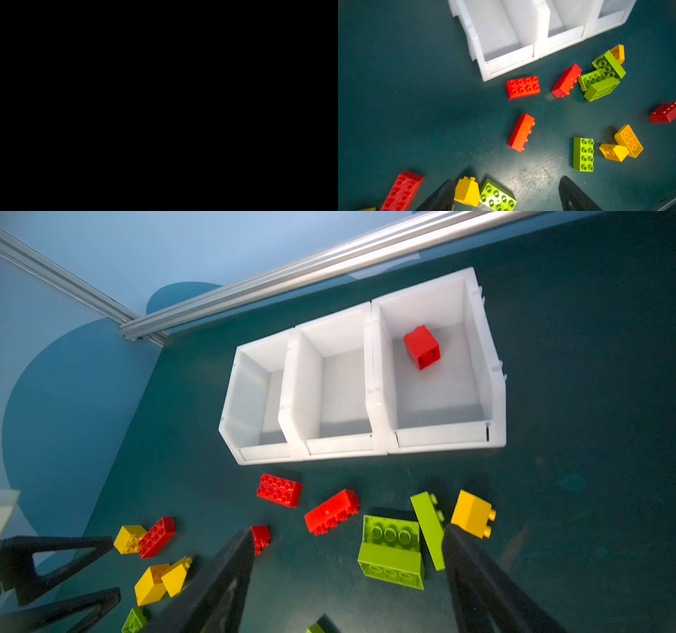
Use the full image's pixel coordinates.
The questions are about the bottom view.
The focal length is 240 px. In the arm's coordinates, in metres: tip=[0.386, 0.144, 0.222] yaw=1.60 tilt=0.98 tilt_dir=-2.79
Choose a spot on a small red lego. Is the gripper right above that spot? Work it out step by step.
Small red lego: pixel (421, 346)
Spot straight below the gripper: (421, 542)
Error right in the image ~ 0.034 m
Error up in the image ~ 0.212 m
Image right, in the arm's axes = (cos(yaw), sin(yaw)) = (cos(1.60), sin(1.60)) = (-0.029, 1.000)
Image up, in the arm's axes = (-sin(yaw), cos(yaw)) = (-1.000, -0.029)
Move = error right * image right + error up * image up = 0.034 * (-0.029, 1.000) + 0.212 * (-1.000, -0.029) = (-0.213, 0.028) m
Goal = tip + move = (0.386, 0.144) + (-0.213, 0.028) = (0.173, 0.172) m
Length of the move = sqrt((-0.213)**2 + 0.028**2) = 0.215 m
Lined up (within 0.02 m)? 0.215 >= 0.02, so no
